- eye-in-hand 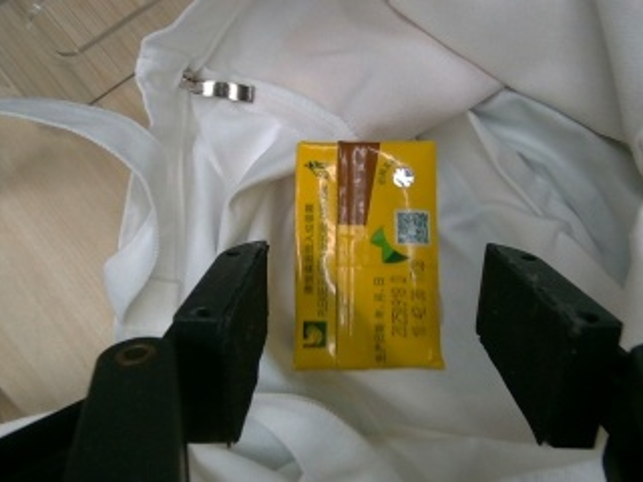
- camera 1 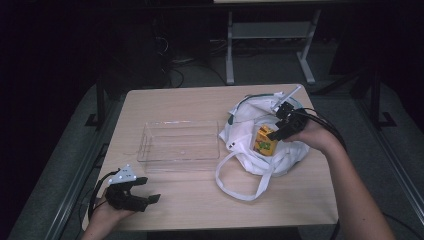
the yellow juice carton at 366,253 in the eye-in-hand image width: 37 mm
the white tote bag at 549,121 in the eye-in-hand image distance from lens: 199 mm
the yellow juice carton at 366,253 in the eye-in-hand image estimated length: 60 mm
